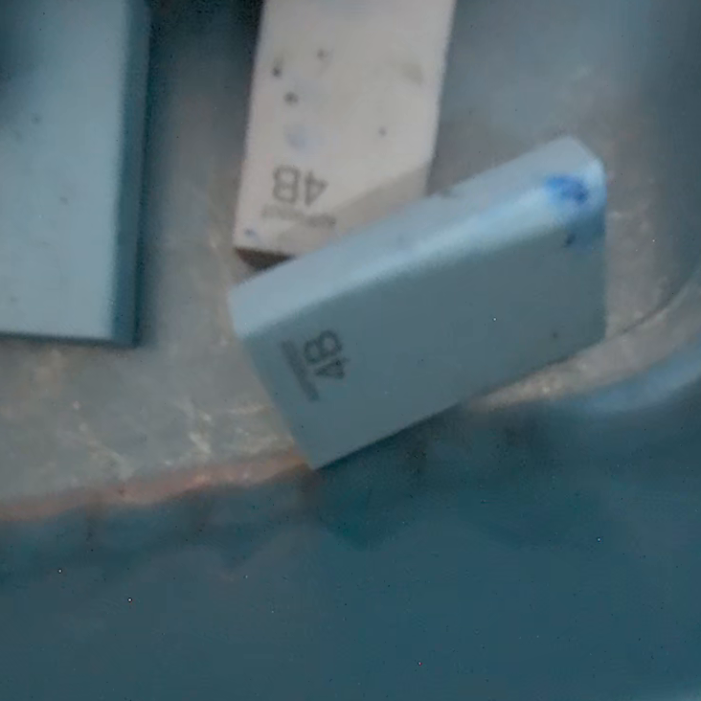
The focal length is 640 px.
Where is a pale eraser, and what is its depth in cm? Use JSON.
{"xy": [354, 7], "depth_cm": 8.2}
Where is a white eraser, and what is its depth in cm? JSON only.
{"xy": [399, 322], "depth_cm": 7.6}
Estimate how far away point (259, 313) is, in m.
0.072
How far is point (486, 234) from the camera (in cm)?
7.2
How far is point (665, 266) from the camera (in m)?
0.091
